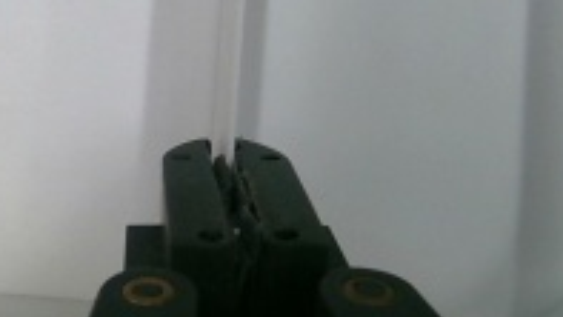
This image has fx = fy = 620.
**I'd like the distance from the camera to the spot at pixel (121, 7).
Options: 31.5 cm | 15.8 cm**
15.8 cm

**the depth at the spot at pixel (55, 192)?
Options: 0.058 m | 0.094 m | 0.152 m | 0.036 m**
0.152 m

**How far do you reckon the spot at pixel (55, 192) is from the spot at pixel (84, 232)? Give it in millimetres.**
13 mm.

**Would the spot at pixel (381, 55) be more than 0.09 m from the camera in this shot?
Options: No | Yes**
Yes

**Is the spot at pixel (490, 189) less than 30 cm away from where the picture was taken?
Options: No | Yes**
Yes

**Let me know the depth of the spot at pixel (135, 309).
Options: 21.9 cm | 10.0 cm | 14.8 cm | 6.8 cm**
6.8 cm

